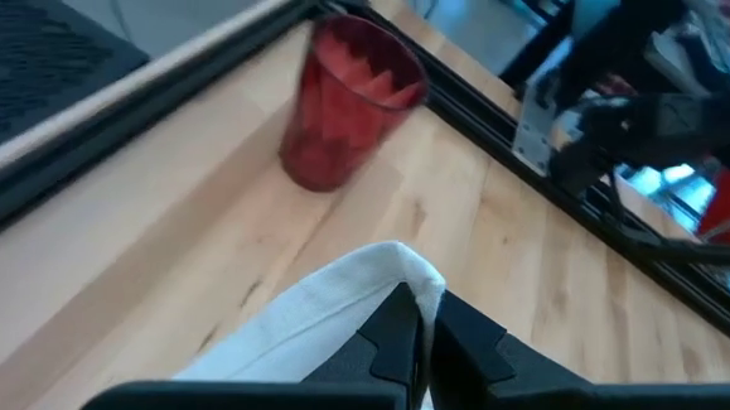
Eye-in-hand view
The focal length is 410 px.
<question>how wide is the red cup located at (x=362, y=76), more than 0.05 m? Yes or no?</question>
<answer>Yes.</answer>
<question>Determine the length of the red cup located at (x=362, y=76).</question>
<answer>About 0.126 m.</answer>
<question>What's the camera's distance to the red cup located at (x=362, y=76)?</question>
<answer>About 0.312 m.</answer>
